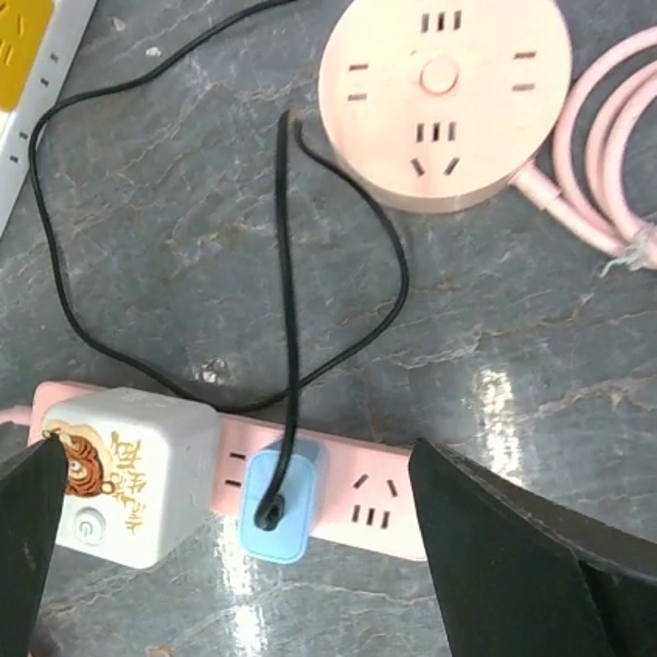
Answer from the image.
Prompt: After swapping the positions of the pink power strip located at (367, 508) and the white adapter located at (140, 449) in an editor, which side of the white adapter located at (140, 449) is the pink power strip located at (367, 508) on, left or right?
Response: left

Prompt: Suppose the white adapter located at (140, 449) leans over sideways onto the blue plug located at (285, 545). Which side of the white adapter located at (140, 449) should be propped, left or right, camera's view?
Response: right

